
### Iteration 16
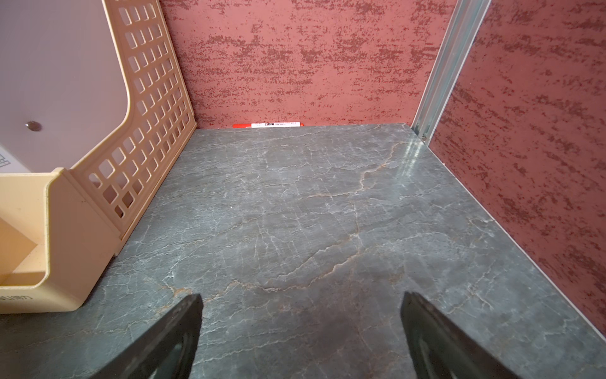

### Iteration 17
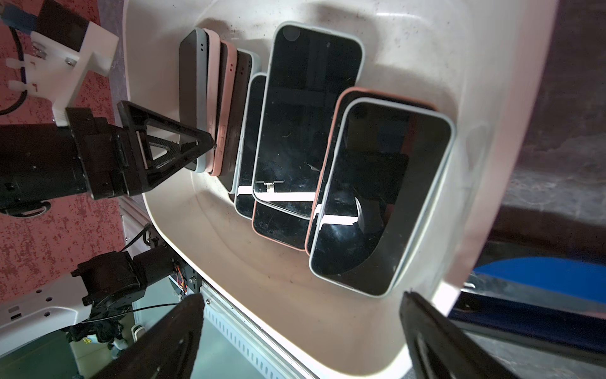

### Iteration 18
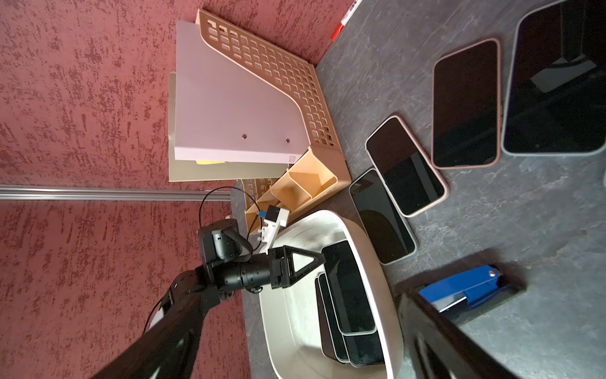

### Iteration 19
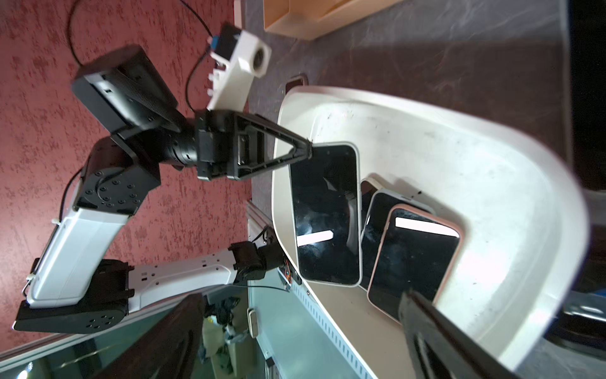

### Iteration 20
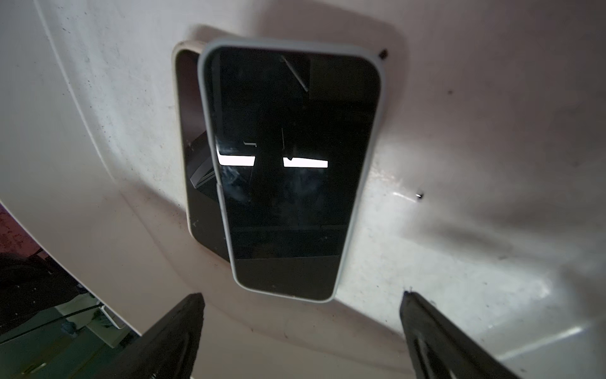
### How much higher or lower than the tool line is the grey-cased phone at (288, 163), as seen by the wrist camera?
up: 0.051m

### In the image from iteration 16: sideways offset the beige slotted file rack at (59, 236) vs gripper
left: 0.188m

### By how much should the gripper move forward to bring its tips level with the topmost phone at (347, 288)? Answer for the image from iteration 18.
~0.209m

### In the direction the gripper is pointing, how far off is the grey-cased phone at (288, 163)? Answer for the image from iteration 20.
~0.034m

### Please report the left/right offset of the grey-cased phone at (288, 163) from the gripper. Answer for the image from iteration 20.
left: 0.006m

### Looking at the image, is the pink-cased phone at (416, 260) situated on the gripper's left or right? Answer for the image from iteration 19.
right

